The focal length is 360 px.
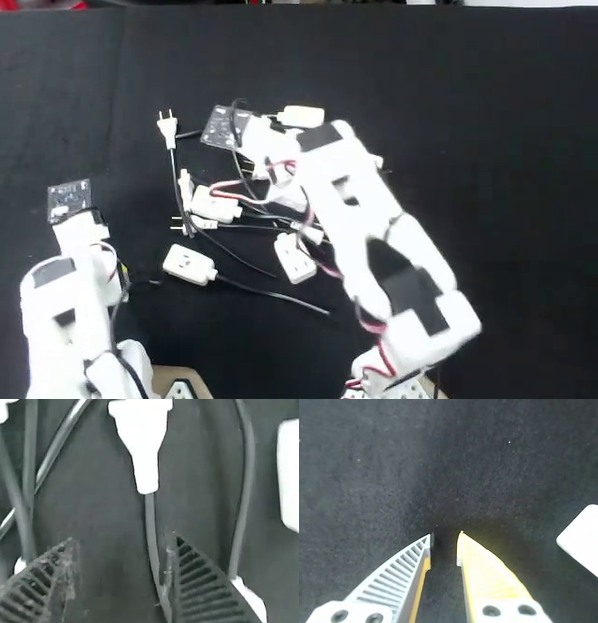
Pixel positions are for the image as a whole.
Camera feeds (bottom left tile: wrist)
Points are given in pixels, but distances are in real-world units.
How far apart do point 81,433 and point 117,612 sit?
8.8cm

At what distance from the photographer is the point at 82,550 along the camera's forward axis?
16.2 cm

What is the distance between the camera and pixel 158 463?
0.522 feet

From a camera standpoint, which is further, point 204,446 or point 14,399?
point 204,446

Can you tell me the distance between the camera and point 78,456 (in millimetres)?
149

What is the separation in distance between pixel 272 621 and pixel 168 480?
10.4 centimetres

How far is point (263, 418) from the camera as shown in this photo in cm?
16.5

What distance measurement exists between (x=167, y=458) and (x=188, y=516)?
3.0cm

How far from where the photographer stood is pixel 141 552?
170 mm

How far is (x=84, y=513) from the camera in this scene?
0.157m

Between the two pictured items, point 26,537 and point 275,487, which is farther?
point 275,487

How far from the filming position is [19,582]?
0.332 ft

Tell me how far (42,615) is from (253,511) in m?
0.120

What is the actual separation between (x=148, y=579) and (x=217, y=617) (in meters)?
0.082

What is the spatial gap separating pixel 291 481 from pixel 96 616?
4.41 inches

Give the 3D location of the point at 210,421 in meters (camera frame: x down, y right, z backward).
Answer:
(-0.039, 0.026, -0.160)

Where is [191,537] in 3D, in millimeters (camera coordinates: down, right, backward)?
(13, 20, -174)

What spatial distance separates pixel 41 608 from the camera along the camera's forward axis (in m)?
0.094

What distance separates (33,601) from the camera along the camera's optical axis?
96 mm

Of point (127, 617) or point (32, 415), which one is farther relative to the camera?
point (127, 617)

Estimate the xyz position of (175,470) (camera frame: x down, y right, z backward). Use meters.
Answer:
(-0.018, 0.012, -0.162)
